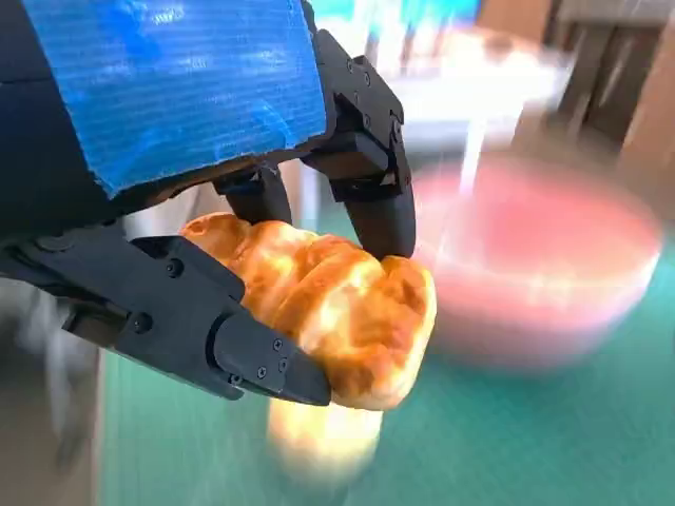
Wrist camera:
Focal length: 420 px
Query: Is pixel (521,208) more in the foreground than pixel (465,338)? True or false?
Result: False
Query: Give me the range from the camera to pixel (423,221).
Result: 37.3 cm
Query: What's the distance from my viewpoint to pixel (410,414)?
Result: 28.6 cm
Query: Of pixel (529,440) and pixel (496,367), which sits deeper in the scene?
Result: Pixel (496,367)
Query: So how far away from us is pixel (630,388) in this picture?
Result: 29.7 cm
Query: Between pixel (410,414) and pixel (465,338), how far is it?
Result: 7.4 cm
Query: Distance between pixel (521,208) and pixel (529,440) please
Result: 20.6 cm
Query: How far apart are pixel (630,388) and pixel (423,221) in real space, point to point?
Result: 20.0 cm
